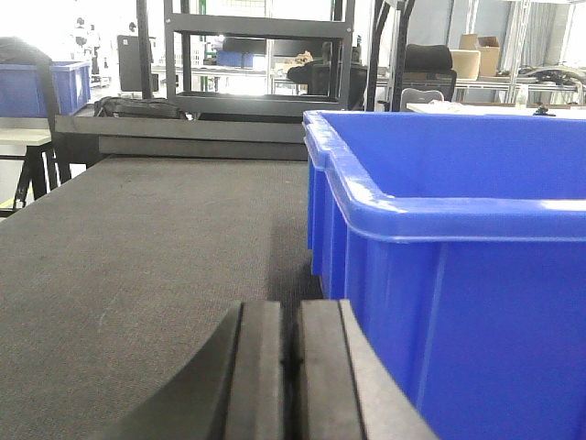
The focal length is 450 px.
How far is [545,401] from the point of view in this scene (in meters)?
0.252

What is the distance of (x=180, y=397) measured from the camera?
73mm

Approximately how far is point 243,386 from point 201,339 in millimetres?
326

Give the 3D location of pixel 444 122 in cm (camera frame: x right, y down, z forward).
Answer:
(18.4, -8.9, 51.1)

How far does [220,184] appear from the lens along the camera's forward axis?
0.828 meters

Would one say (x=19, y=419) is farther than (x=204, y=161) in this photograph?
No

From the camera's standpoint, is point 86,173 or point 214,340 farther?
point 86,173

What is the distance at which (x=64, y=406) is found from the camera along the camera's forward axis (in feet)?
1.017

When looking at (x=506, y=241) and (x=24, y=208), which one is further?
(x=24, y=208)

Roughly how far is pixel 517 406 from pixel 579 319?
6.1cm

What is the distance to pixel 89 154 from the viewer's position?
3.355 feet

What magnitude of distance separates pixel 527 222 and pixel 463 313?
56 millimetres

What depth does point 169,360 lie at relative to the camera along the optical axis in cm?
35.8

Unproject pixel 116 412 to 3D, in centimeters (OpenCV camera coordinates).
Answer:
(-11.0, 14.1, 30.7)

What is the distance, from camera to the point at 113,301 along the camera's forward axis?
0.439 m

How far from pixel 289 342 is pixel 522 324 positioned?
7.44 inches

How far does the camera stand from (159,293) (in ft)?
1.489
